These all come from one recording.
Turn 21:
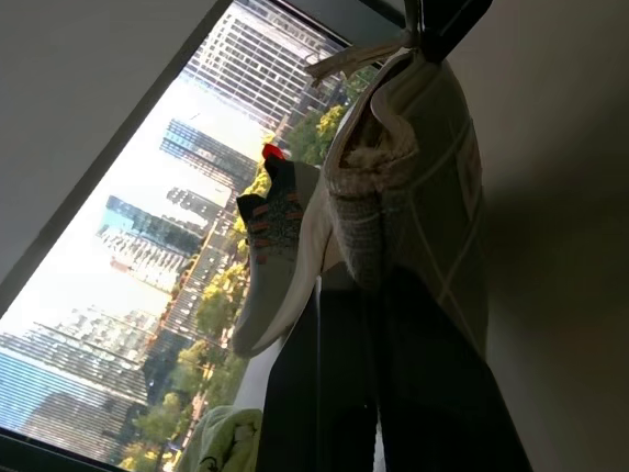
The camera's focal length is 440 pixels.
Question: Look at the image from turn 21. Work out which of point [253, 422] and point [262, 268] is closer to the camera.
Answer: point [253, 422]

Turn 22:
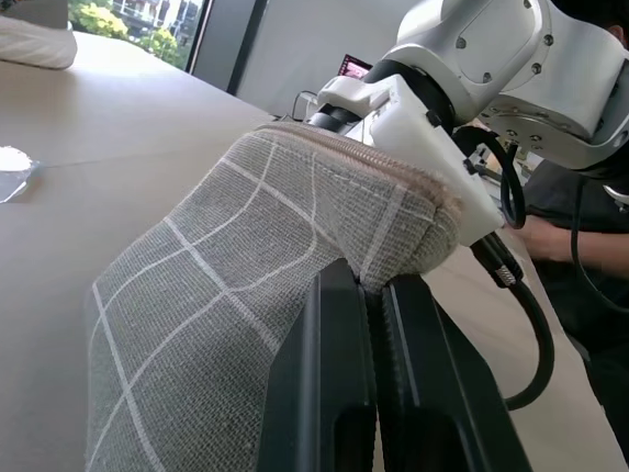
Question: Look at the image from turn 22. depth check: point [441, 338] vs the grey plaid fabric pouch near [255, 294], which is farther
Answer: the grey plaid fabric pouch near [255, 294]

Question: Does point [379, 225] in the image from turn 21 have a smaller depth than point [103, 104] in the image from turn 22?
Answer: yes

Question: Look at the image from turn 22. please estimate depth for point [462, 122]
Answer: 19.1 centimeters

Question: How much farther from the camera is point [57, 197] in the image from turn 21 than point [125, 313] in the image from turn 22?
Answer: 44.7 centimeters

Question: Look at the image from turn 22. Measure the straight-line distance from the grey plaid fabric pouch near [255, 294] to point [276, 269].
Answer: 0.8 centimeters

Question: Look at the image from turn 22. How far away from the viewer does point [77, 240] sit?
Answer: 20.8 centimeters

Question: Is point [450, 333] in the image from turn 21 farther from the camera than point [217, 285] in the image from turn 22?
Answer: no

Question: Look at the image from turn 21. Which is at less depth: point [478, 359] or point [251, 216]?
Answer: point [478, 359]

